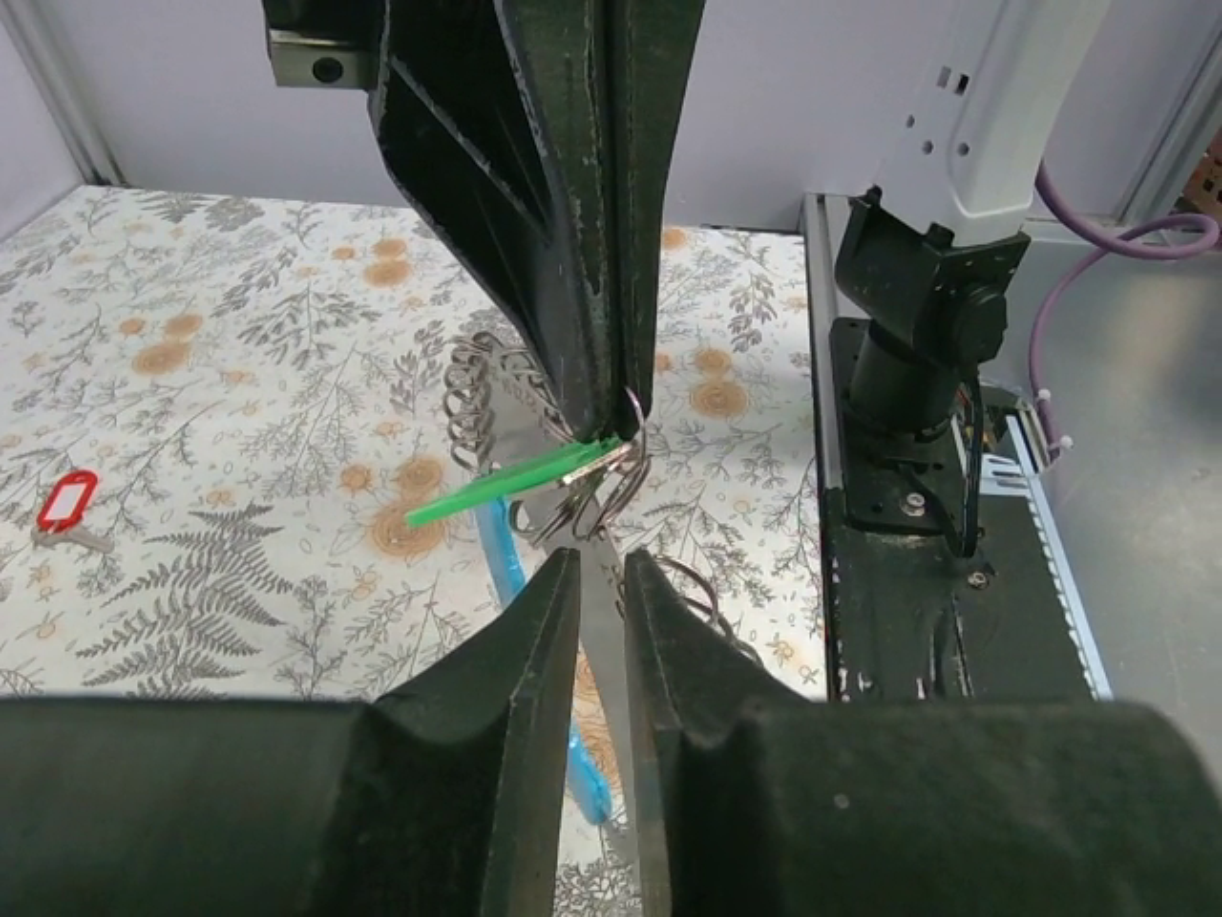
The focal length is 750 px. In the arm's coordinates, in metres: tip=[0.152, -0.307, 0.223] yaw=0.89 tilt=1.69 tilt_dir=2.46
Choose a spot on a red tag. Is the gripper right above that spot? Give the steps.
Red tag: pixel (65, 505)
Where the gripper would land: (599, 900)
Offset right in the image ≈ -0.320 m
Offset up in the image ≈ 0.209 m
Image right, in the arm's axes = (cos(yaw), sin(yaw)) = (cos(0.89), sin(0.89)) = (0.629, 0.777)
Image up, in the arm's axes = (-sin(yaw), cos(yaw)) = (-0.777, 0.629)
Move = offset right × image right + offset up × image up = -0.320 × (0.629, 0.777) + 0.209 × (-0.777, 0.629) = (-0.364, -0.117) m
New position = tip + move = (0.152, -0.307) + (-0.364, -0.117) = (-0.212, -0.424) m
Length of the move = √((-0.364)² + (-0.117)²) = 0.382 m
Lined up (within 0.02 m)? 0.382 ≥ 0.02, so no
